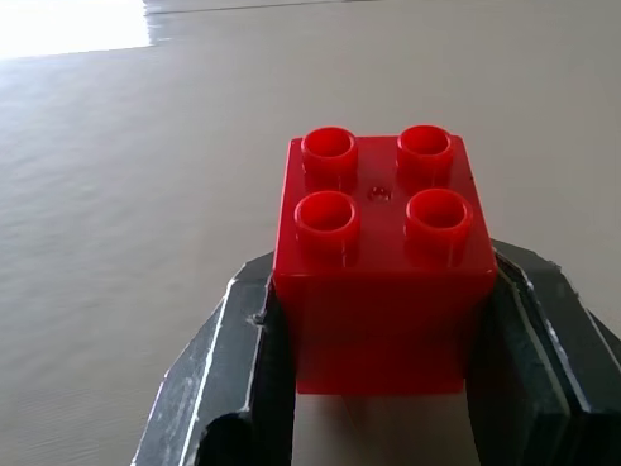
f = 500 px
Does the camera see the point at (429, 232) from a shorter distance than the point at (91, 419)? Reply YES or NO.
YES
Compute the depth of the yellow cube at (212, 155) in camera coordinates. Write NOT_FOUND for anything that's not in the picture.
NOT_FOUND
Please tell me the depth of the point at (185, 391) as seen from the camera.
6.2 cm
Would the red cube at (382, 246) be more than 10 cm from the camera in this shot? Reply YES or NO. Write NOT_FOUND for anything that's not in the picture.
NO
